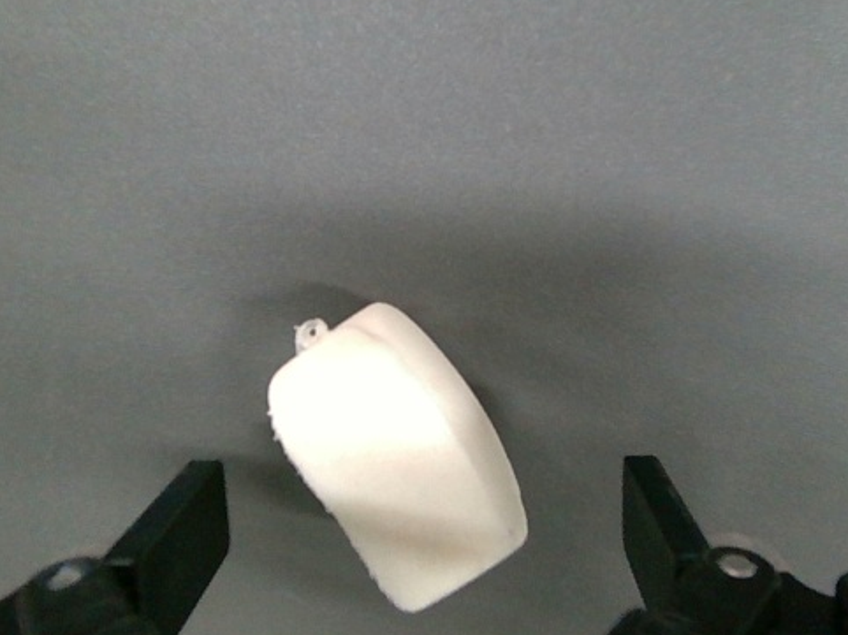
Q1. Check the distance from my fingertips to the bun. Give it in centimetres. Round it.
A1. About 4 centimeters.

